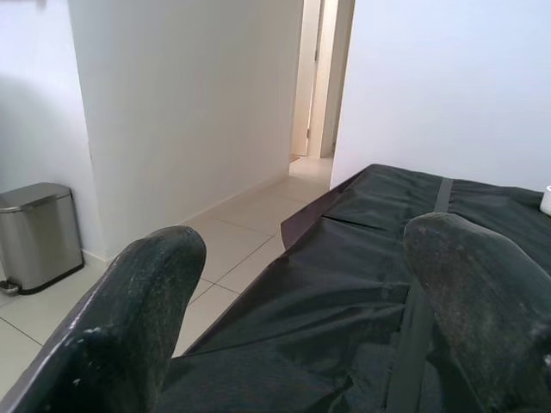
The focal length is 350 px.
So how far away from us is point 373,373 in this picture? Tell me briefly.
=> Point 373,373 sits 20.8 centimeters from the camera.
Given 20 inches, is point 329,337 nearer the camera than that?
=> yes
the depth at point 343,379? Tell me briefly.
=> From the viewpoint of this photo, point 343,379 is 20.3 centimeters away.
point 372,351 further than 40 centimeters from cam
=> no
